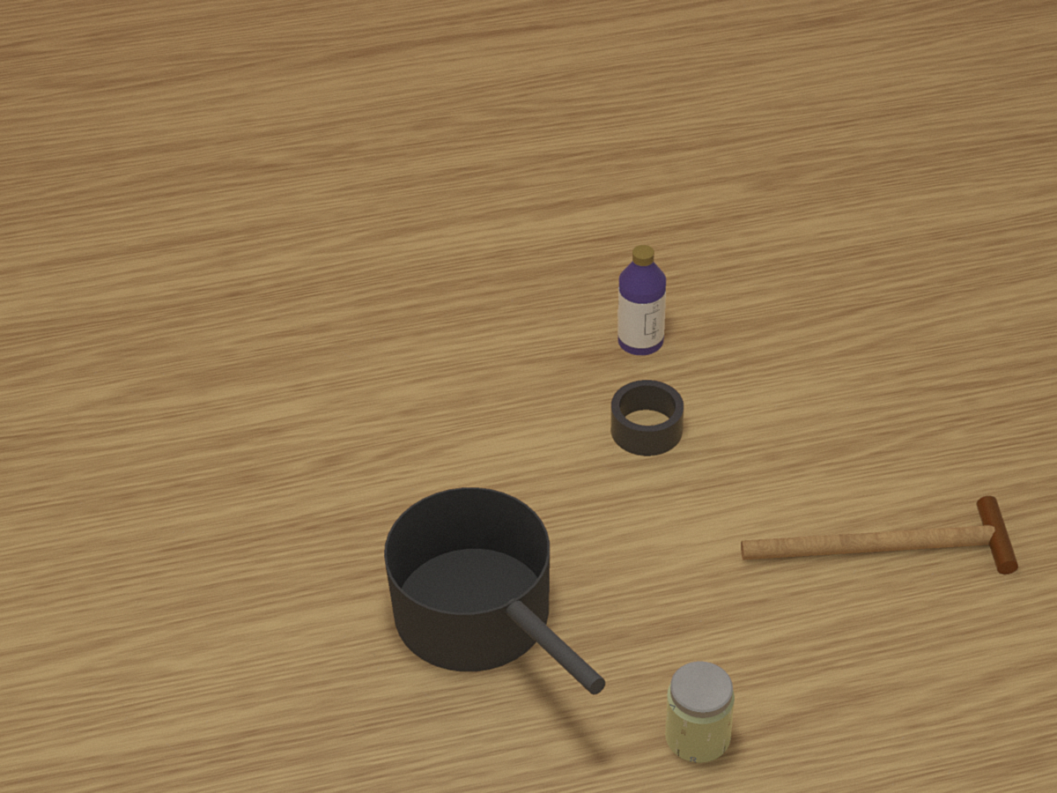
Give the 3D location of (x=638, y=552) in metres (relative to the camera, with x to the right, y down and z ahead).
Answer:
(0.140, 0.200, 2.269)

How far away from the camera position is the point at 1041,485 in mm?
2335

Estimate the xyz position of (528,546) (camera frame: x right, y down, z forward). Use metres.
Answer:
(-0.001, 0.188, 2.223)

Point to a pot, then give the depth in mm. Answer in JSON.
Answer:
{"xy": [475, 574], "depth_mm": 2245}

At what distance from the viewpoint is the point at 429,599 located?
7.276ft

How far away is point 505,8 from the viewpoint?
3172 millimetres

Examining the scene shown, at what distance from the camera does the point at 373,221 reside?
2.75 meters

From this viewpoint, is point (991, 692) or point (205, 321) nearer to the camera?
point (991, 692)

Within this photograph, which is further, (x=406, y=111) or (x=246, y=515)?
(x=406, y=111)

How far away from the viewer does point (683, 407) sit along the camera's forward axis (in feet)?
7.82

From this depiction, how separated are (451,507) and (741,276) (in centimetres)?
67.3

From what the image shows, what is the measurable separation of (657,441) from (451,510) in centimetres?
31.8

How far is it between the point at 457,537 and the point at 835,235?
832mm

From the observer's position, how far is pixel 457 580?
223.9 cm

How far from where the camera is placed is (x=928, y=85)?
2.98 meters

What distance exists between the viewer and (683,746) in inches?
79.70

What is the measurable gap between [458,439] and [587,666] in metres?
0.53

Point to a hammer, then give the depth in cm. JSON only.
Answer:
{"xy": [898, 540], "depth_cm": 224.4}

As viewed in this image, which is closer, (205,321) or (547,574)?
(547,574)
